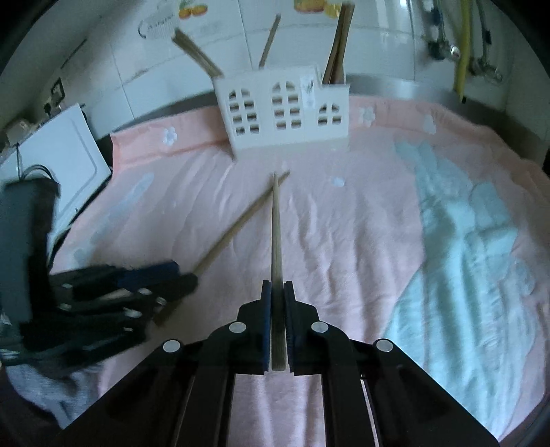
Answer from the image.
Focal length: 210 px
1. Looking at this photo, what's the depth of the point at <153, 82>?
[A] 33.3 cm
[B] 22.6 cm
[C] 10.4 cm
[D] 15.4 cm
[A] 33.3 cm
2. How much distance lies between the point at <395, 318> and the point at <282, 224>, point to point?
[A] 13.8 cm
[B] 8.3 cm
[A] 13.8 cm
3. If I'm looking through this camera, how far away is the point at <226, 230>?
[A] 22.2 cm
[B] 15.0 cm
[A] 22.2 cm
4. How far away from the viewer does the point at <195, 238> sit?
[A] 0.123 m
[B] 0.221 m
[B] 0.221 m
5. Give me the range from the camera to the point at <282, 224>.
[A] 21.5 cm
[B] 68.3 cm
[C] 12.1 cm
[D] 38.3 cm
[A] 21.5 cm
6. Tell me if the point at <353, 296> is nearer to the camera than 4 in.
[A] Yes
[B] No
[B] No
